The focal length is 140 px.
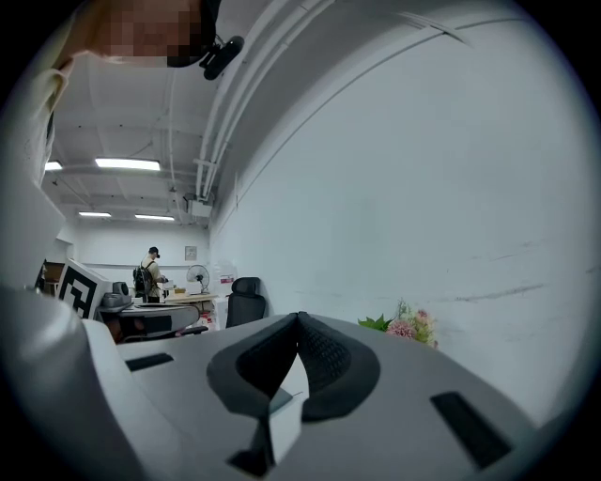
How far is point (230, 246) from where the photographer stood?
196.6cm

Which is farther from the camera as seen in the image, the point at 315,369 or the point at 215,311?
the point at 215,311

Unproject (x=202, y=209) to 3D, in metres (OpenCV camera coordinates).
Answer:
(-2.431, -0.812, 3.081)

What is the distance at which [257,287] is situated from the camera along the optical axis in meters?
1.134

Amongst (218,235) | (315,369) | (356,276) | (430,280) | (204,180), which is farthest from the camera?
(218,235)

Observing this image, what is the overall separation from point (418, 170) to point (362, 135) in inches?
11.37

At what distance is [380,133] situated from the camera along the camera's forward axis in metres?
0.430

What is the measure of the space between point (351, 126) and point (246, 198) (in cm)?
130.9

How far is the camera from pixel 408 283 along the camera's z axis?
1.206ft

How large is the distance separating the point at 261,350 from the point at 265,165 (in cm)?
138.9

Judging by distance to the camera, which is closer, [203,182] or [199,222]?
[203,182]

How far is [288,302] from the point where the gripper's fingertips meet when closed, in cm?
79.3

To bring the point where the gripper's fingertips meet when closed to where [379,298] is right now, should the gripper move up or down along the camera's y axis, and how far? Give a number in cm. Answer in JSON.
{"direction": "down", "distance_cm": 14.0}

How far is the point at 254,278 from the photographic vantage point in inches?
45.63

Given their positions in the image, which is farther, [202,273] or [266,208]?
[202,273]

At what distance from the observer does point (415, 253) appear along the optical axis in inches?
14.22

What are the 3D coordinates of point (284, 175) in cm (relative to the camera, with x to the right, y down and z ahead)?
(-11.3, -47.5, 94.1)

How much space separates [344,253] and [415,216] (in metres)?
0.295

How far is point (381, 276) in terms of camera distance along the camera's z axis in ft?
1.444

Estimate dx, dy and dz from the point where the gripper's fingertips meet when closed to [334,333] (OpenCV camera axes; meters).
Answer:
(0.028, 0.003, -0.029)

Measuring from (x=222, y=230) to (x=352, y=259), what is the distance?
2.641 metres

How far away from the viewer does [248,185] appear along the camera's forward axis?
1486mm

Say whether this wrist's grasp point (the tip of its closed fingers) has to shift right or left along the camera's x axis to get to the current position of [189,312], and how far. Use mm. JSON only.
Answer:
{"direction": "left", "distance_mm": 143}

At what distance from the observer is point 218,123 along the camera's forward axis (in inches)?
57.63

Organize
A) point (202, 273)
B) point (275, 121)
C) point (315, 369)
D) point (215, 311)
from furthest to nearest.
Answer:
point (202, 273)
point (215, 311)
point (275, 121)
point (315, 369)

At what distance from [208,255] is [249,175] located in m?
4.031

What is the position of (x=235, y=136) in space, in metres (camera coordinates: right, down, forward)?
(-1.099, -1.795, 1.954)
